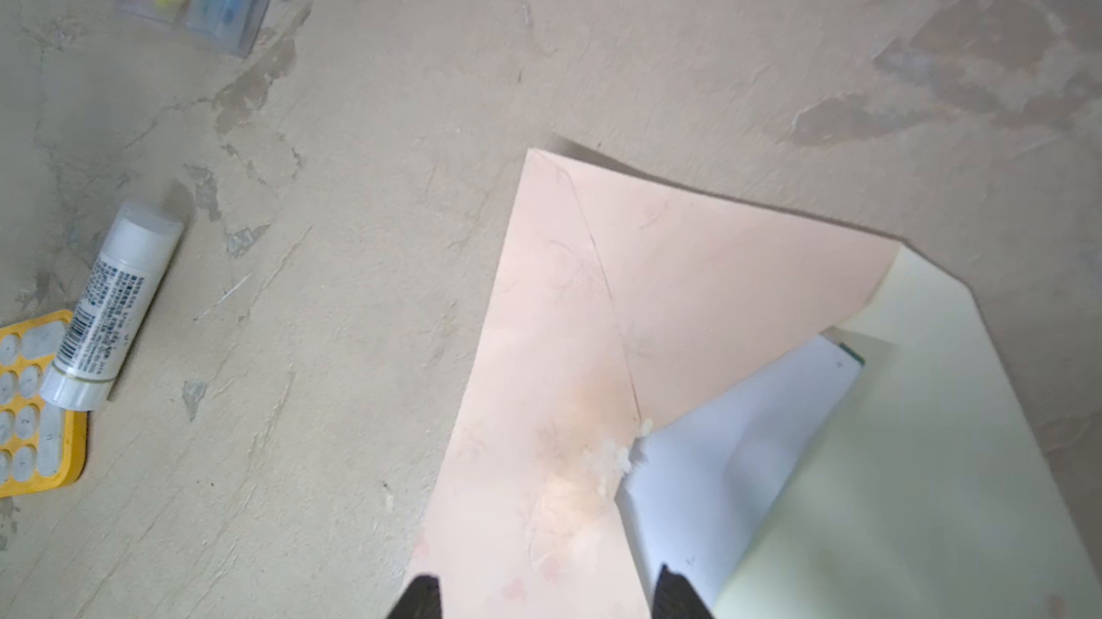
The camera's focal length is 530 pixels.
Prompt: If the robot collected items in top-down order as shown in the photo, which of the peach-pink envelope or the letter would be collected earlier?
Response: the peach-pink envelope

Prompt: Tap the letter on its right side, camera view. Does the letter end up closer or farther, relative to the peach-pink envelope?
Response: closer

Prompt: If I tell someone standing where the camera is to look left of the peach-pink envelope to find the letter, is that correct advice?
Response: no

